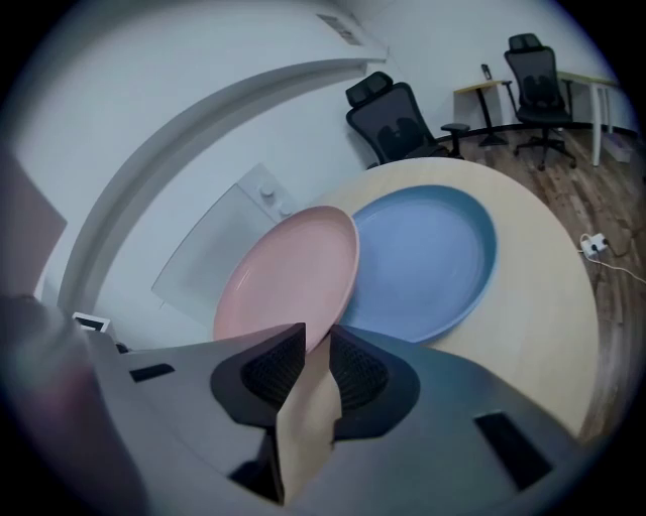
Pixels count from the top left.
Report the depth value at the surface at 253,130. Round it. Reply in plain English.
Answer:
66 centimetres from the camera.
What distance separates the surface at 197,267 from the surface at 199,140? Round it. Reply in plain English.
Answer:
Around 70 centimetres, point to point.
what depth is the surface at 408,175 at
Round it. Reply in plain English.
Answer:
It's roughly 33 centimetres from the lens.
How far off is the surface at 253,130 from the surface at 408,175? Round it. Reply in plain English.
Answer:
Somewhere around 83 centimetres.
